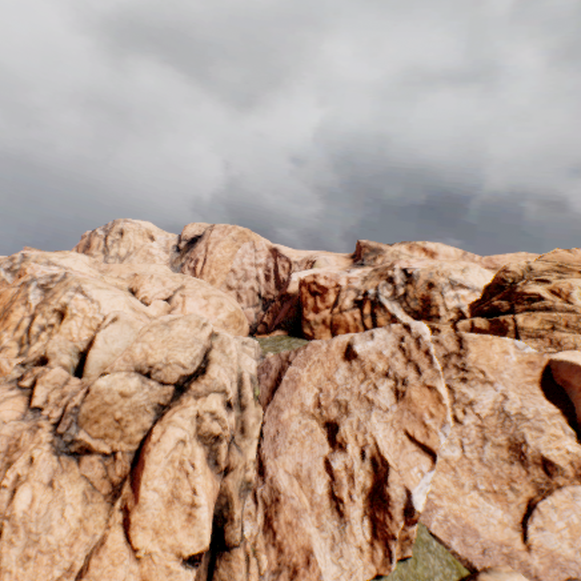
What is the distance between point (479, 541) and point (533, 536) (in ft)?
4.13

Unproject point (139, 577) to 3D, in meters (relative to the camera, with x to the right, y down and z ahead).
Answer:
(-3.20, 5.91, 9.46)

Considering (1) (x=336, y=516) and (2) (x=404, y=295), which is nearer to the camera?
(1) (x=336, y=516)

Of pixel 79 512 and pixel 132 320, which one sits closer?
pixel 79 512

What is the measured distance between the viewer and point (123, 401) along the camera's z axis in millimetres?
11881

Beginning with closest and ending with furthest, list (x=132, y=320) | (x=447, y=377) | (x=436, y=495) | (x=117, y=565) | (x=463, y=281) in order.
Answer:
(x=117, y=565) < (x=436, y=495) < (x=447, y=377) < (x=132, y=320) < (x=463, y=281)

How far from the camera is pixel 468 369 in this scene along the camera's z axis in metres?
14.6

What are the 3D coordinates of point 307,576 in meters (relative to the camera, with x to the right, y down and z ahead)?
(0.30, 6.31, 10.50)

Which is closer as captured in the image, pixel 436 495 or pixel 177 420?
pixel 177 420

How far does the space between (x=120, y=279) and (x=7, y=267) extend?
716 inches

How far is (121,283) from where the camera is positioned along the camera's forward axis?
74.8 metres

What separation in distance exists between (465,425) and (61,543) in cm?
1106

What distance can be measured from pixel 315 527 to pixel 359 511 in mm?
1141

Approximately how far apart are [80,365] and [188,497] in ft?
28.7

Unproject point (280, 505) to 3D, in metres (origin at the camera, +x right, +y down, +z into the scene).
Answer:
(-0.33, 5.42, 11.70)

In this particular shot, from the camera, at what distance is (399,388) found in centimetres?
1239

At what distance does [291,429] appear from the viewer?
12.8m

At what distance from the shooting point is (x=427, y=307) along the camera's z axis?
64469 mm

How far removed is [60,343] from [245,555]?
1028 centimetres

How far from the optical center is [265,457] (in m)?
12.5

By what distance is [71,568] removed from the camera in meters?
9.69

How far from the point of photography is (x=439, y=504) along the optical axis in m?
12.2

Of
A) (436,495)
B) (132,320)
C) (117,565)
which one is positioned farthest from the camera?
(132,320)
